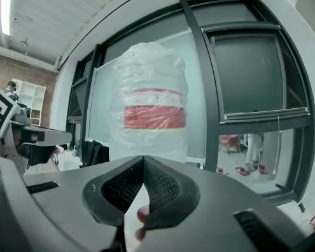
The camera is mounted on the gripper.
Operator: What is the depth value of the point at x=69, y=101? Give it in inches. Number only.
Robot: 64
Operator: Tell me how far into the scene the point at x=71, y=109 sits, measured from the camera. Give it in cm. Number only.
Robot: 162
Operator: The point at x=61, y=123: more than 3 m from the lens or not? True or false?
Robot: false
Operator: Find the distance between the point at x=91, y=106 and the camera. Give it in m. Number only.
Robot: 1.33
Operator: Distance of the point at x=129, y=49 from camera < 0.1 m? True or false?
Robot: false
